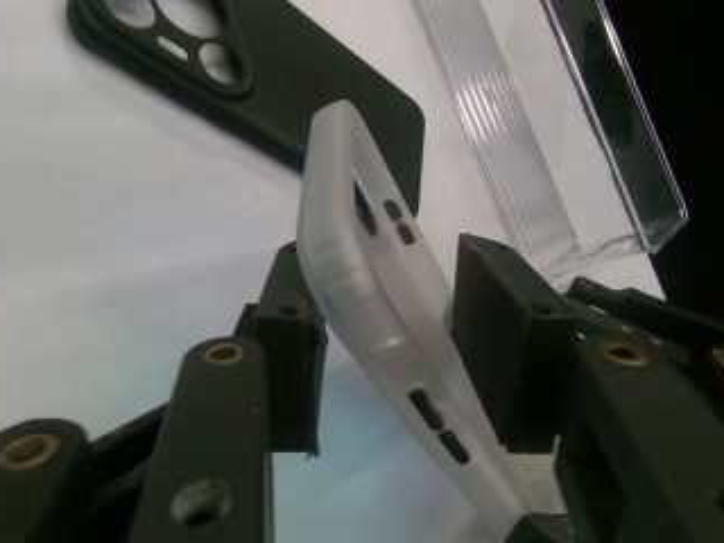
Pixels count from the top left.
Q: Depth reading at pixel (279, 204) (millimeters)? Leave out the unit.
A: 201
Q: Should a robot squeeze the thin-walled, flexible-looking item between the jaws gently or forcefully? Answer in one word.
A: Gently
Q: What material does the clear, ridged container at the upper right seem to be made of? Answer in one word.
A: Plastic
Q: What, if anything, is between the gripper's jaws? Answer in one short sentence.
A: A translucent whitish phone case is between the gripper's jaws.
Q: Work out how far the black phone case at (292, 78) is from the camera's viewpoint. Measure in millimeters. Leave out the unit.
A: 211
